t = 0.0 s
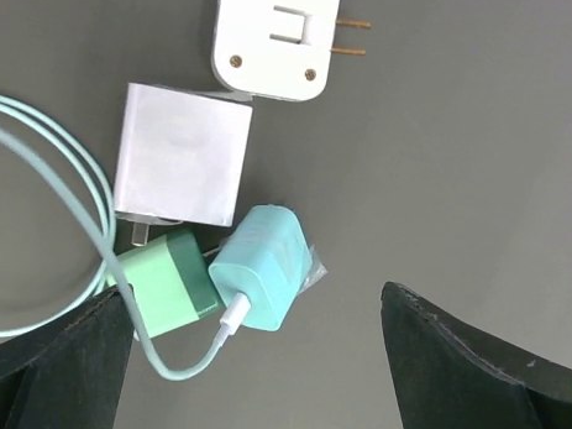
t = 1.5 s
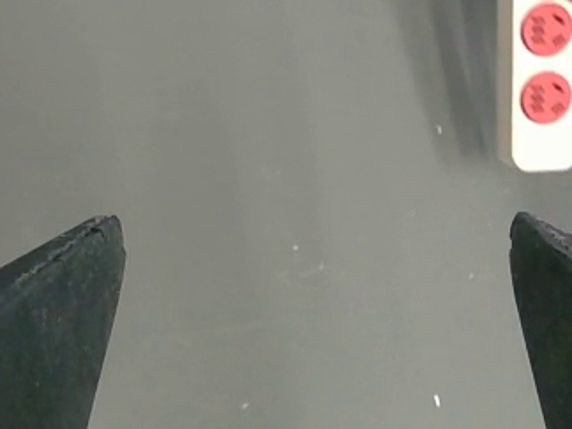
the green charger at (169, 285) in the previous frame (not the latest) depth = 21.8 centimeters
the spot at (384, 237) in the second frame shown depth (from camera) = 45.4 centimeters
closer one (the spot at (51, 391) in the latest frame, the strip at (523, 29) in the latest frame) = the spot at (51, 391) in the latest frame
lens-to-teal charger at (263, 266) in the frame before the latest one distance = 21.0 centimeters
